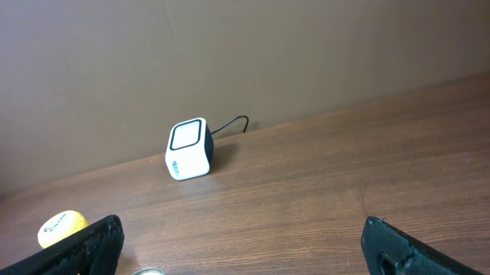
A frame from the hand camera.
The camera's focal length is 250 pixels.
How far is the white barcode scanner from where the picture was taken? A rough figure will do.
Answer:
About 512 mm.
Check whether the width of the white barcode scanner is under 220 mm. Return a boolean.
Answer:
True
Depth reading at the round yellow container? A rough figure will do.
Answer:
About 339 mm.
